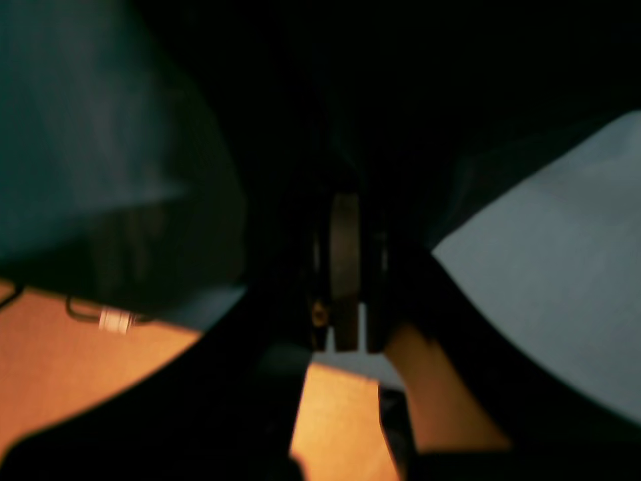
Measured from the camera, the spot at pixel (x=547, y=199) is 0.165 metres away.
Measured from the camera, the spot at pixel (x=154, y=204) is 0.155 metres away.
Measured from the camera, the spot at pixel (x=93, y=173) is 0.149 metres away.
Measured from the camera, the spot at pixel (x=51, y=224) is 0.154 metres away.
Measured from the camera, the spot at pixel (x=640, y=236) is 0.173 metres away.
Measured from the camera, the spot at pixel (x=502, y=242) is 0.170 metres away.
